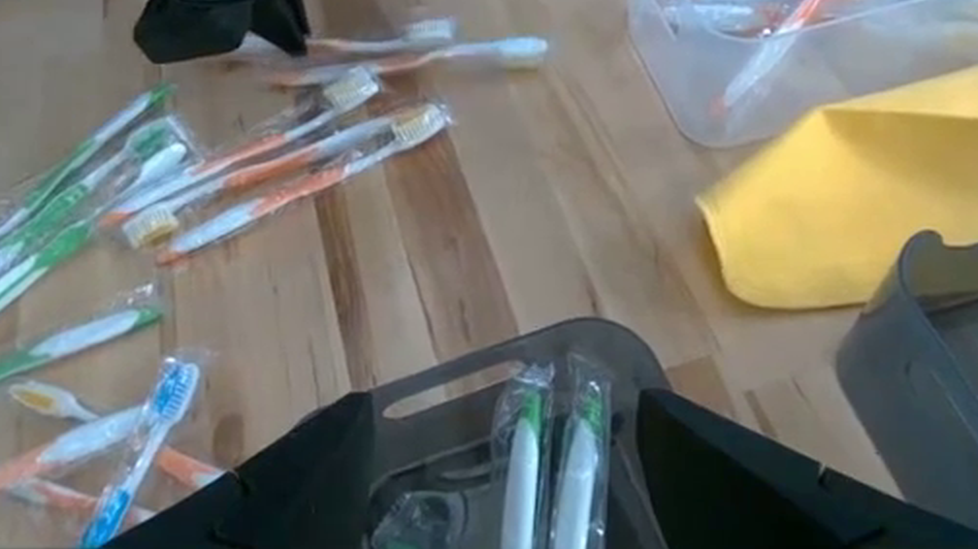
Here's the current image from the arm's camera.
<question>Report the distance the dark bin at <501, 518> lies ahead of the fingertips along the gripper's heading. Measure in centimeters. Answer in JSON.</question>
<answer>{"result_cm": 9.0}</answer>
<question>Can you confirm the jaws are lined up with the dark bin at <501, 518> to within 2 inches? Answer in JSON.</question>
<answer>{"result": false}</answer>
